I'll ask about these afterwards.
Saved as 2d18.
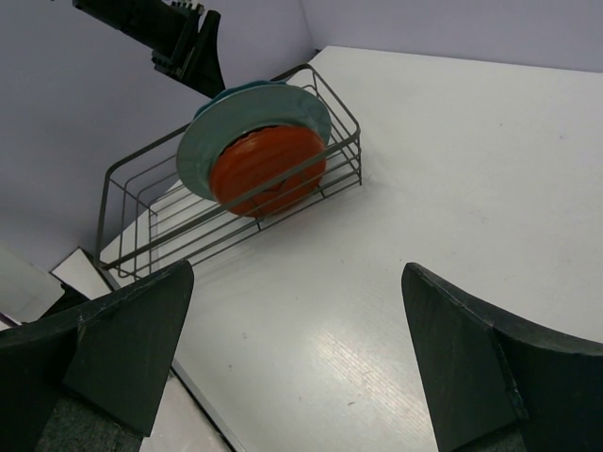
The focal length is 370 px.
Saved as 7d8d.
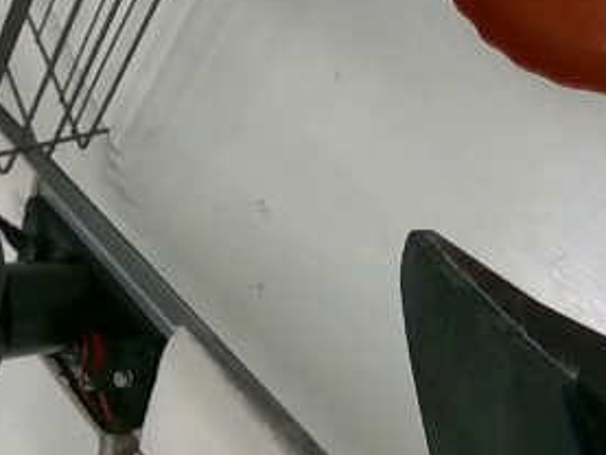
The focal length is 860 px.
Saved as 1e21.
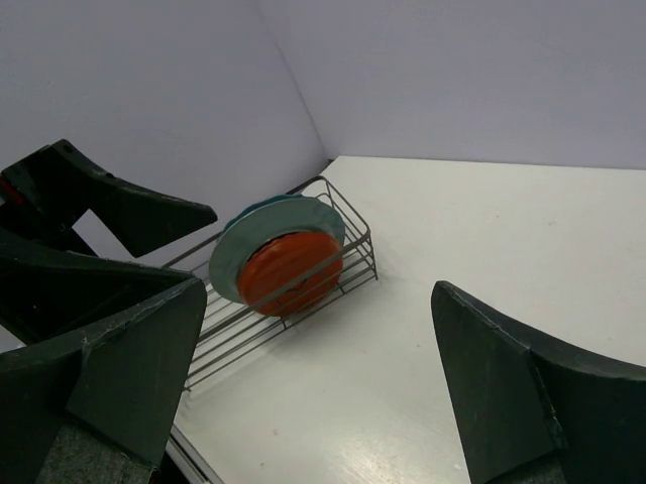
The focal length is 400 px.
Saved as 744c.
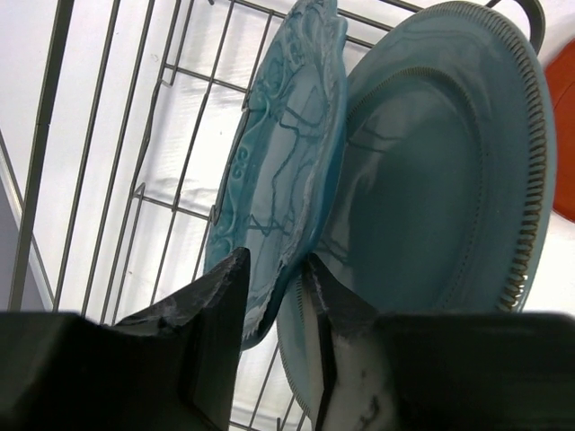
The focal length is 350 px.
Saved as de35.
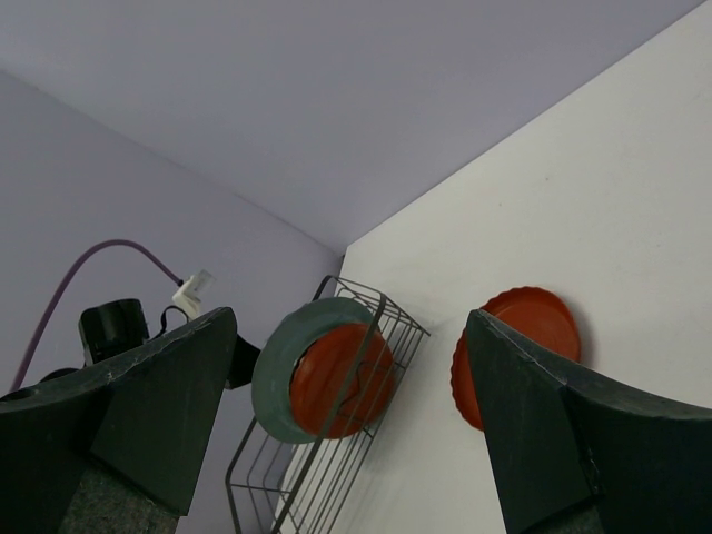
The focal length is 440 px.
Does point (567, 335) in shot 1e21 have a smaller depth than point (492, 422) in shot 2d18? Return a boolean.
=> false
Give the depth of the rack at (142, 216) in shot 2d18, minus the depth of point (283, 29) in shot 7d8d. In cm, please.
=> 30.8 centimeters
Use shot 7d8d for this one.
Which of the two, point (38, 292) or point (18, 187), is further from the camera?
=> point (18, 187)
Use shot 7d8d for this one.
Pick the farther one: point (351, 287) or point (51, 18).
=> point (51, 18)
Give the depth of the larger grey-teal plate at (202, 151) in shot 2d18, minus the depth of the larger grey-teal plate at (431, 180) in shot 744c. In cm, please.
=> 31.0 centimeters
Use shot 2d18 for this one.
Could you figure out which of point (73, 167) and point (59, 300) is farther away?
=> point (73, 167)
